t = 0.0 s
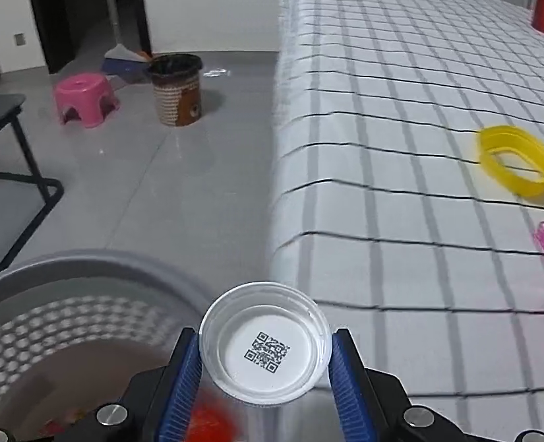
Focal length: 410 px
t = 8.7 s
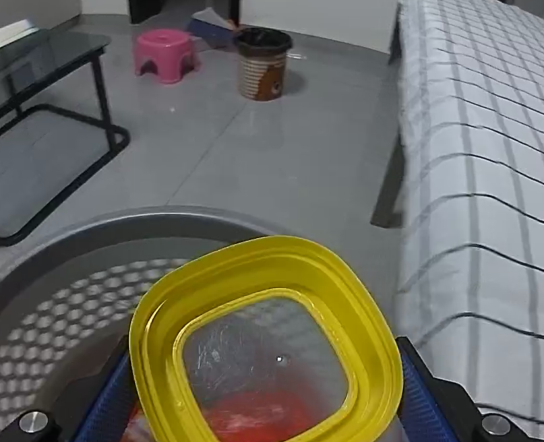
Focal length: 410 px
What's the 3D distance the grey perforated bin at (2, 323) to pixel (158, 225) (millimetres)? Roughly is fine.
122 millimeters.
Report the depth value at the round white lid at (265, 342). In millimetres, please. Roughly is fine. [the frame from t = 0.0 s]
126 millimeters.
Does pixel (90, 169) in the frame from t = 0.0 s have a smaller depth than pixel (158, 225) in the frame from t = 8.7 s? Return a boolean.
False
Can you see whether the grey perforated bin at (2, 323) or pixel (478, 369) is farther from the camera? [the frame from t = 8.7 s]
The grey perforated bin at (2, 323).
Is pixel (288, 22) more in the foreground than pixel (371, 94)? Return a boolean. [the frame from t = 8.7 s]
False
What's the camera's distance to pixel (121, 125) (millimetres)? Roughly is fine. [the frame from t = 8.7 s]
1584 millimeters.
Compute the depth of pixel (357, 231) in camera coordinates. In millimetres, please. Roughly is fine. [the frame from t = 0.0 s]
236 millimeters.
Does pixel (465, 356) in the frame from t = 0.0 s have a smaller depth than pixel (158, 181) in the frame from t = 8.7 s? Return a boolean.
True
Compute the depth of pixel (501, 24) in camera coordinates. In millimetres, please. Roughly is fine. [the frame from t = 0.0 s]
638 millimeters.
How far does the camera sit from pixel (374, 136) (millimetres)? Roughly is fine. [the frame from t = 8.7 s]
1631 millimeters.
